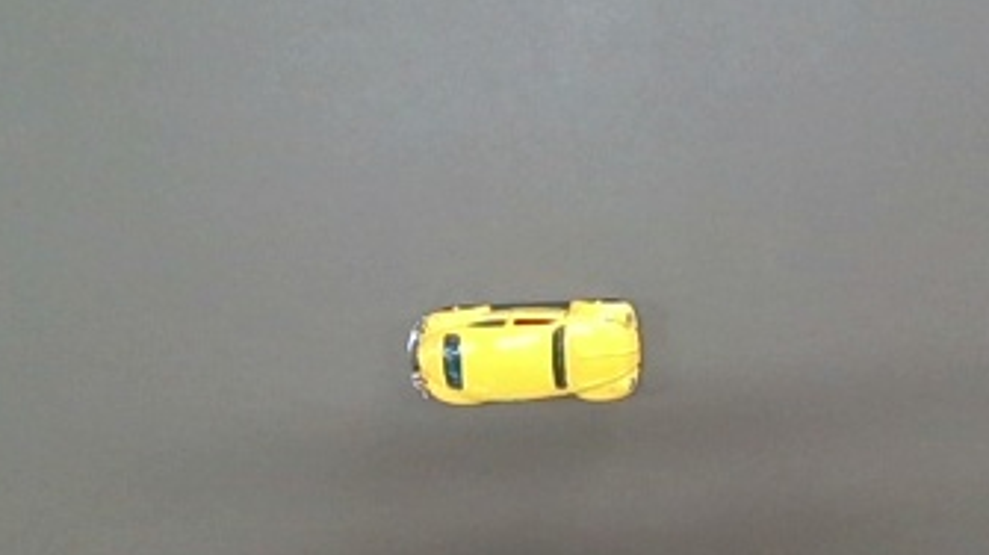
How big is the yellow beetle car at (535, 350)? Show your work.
Physical size ≈ 10.9 cm
Edges: (408, 354), (639, 348)
Size in the image = √((639 − 408)² + (354 − 348)²) = 231 px
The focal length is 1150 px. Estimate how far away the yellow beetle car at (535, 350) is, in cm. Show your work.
Distance from the camera = focal length × physical size / size in the image = 1150 × 10.9 / 231 = 54.3 cm
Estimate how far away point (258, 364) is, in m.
0.559
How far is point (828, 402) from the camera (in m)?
0.559
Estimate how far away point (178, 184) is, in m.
0.549
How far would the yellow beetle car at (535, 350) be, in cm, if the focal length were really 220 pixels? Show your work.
Distance from the camera = focal length × physical size / size in the image = 220 × 10.9 / 231 = 10.4 cm
